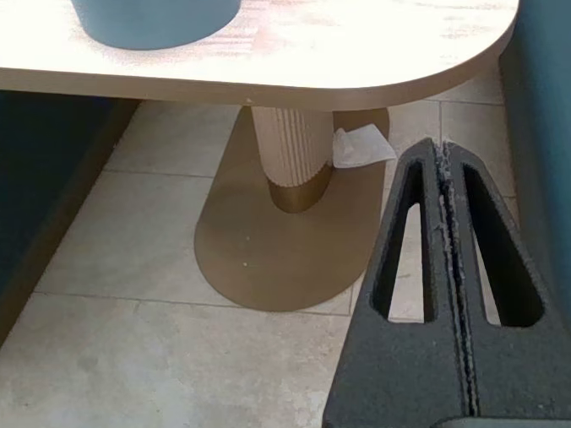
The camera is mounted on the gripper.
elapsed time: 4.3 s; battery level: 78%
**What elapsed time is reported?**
The reported elapsed time is 4.3 s.

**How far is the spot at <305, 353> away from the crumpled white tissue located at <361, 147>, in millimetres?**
502

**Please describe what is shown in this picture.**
The picture shows a black gripper in front of a light wood-topped table with a ribbed pedestal and a brown base, with a crumpled white tissue beneath the table on a tiled floor.

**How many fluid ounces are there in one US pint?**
16 fluid ounces

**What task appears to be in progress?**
The gripper appears to be reaching under the table to pick up litter.

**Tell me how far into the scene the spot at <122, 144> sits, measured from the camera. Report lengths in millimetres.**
1407

